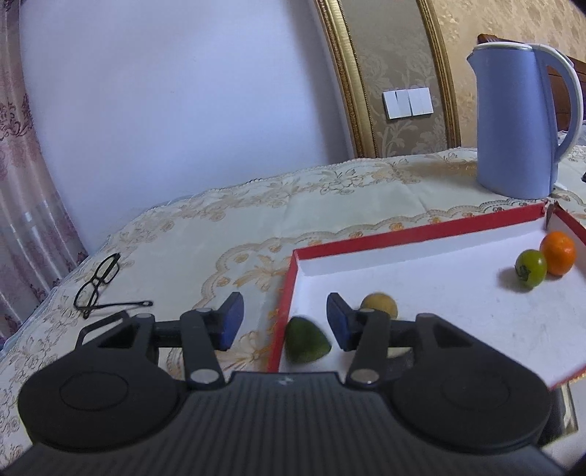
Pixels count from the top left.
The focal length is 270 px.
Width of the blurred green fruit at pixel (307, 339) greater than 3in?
No.
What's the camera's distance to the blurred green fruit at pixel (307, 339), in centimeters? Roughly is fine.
Around 18cm.
